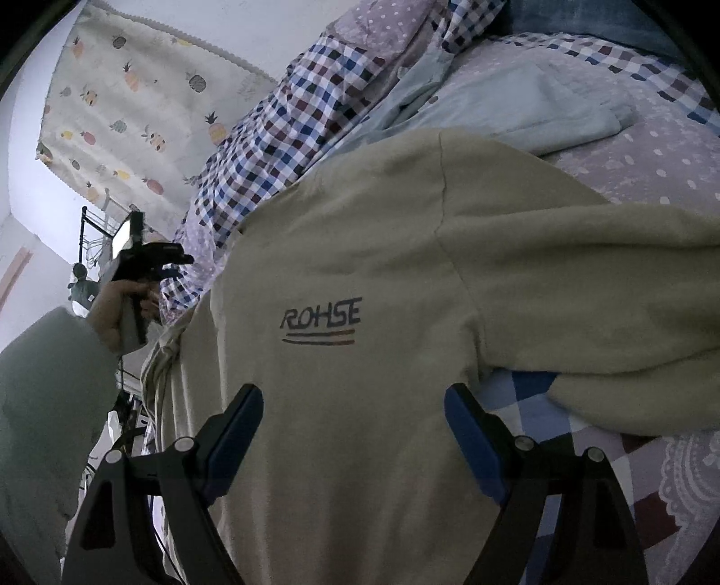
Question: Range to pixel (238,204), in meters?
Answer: About 0.680 meters from the camera.

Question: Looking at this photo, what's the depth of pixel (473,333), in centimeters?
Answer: Roughly 13.7 centimeters.

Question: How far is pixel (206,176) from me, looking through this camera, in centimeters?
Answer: It's roughly 74.1 centimeters from the lens.

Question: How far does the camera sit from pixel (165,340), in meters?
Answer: Its depth is about 0.354 meters.

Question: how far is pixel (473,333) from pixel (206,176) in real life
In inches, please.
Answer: Roughly 37.0 inches.

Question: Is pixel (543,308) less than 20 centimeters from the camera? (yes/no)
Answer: yes

